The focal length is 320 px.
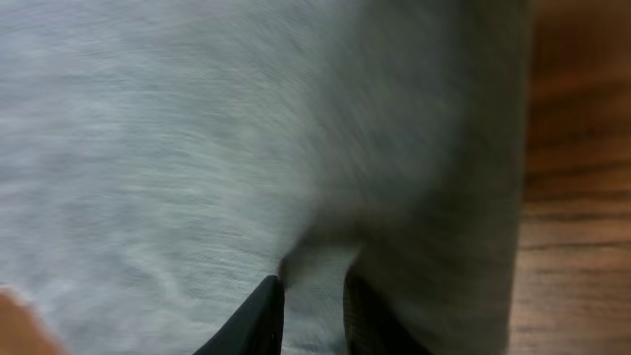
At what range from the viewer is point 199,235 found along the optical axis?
0.126 m

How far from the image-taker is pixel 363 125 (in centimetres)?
9.4

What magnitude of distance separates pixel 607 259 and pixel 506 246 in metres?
0.021

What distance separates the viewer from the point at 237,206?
4.57 inches

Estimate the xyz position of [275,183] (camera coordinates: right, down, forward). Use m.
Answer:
(-0.013, 0.003, 0.109)

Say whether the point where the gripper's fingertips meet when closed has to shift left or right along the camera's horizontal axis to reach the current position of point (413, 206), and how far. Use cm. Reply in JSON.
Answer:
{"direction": "right", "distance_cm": 3.0}

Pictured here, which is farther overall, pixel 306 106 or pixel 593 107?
pixel 306 106

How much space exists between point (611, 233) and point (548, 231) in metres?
0.012

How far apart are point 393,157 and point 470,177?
21mm

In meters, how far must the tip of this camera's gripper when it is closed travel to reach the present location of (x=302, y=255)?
0.021

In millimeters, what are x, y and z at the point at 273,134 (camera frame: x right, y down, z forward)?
(-13, -13, 104)

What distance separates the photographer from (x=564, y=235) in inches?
3.12

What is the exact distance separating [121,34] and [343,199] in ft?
0.307

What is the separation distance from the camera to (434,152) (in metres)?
0.089

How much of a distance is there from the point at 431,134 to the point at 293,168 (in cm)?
4.3

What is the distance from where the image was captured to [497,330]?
3.82 inches

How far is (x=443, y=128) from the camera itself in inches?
3.38

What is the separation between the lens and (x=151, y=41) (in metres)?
0.106

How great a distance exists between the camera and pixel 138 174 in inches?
4.96

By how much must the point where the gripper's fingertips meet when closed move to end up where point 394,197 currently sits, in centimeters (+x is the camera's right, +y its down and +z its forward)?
(2.5, -2.8, 0.2)

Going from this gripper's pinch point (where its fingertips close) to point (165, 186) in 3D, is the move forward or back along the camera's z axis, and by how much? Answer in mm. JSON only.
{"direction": "forward", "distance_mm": 29}

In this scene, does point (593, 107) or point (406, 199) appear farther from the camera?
point (406, 199)

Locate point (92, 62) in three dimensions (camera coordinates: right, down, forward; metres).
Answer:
(-0.080, -0.041, 0.116)

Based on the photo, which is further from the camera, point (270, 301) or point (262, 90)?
point (262, 90)
